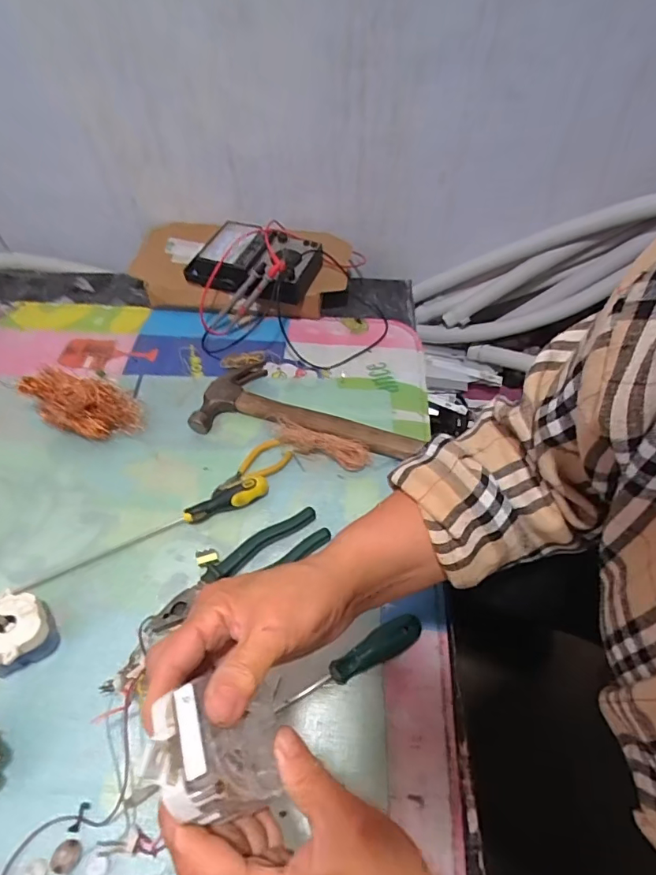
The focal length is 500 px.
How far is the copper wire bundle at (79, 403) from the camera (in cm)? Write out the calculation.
Opposite edges: (19, 382), (143, 425)
Physical span across the view ≈ 16.5 cm
Apparent span = √((143 - 19)² + (425 - 382)²) = 131 px
Distance from the camera = focal length × physical span / apparent span = 500 × 16.5 / 131 = 63.0 cm
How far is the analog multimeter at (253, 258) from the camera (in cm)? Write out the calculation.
Opposite edges: (200, 249), (315, 278)
Physical span across the view ≈ 17.5 cm
Apparent span = √((315 - 200)² + (278 - 249)²) = 119 px
Distance from the camera = focal length × physical span / apparent span = 500 × 17.5 / 119 = 73.5 cm
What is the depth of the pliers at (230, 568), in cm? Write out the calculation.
Opposite edges: (145, 631), (308, 507)
Physical span across the view ≈ 21.5 cm
Apparent span = √((308 - 145)² + (631 - 507)²) = 205 px
Distance from the camera = focal length × physical span / apparent span = 500 × 21.5 / 205 = 52.4 cm
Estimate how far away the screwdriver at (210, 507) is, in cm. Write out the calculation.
Opposite edges: (17, 594), (262, 475)
Physical span across the view ≈ 29.2 cm
Apparent span = √((262 - 17)² + (594 - 475)²) = 272 px
Distance from the camera = focal length × physical span / apparent span = 500 × 29.2 / 272 = 53.7 cm
